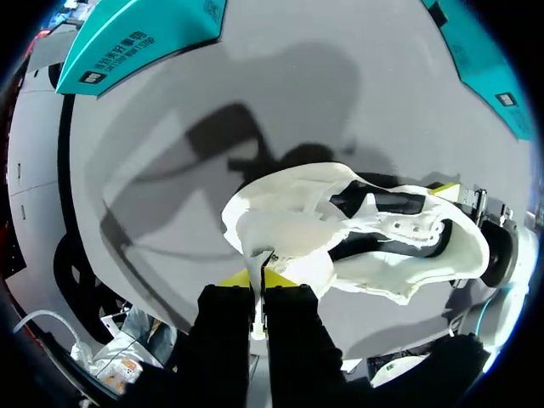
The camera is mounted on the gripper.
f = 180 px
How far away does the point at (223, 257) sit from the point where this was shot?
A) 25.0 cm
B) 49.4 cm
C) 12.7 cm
A) 25.0 cm

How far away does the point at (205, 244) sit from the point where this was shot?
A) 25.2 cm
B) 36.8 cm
A) 25.2 cm

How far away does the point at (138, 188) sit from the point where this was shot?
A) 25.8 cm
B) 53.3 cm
A) 25.8 cm

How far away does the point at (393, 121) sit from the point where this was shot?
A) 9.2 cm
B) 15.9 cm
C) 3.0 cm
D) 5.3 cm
B) 15.9 cm

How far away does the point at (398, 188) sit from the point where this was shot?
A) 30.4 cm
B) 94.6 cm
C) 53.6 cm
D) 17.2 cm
D) 17.2 cm

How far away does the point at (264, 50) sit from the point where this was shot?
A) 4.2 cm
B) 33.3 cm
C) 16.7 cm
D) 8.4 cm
C) 16.7 cm

